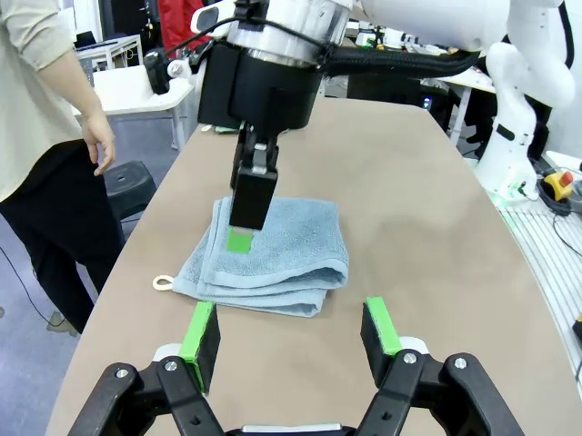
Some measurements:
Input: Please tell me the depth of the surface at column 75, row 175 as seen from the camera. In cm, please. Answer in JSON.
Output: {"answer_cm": 58.7}
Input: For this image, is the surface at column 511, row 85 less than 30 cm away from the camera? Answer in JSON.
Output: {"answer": false}
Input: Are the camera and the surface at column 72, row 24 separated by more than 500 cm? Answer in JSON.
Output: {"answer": false}
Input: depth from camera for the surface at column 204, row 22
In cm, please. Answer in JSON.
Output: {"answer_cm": 23.1}
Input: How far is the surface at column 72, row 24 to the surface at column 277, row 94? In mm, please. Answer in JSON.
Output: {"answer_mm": 3902}
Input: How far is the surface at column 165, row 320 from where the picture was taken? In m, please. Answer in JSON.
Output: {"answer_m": 0.341}
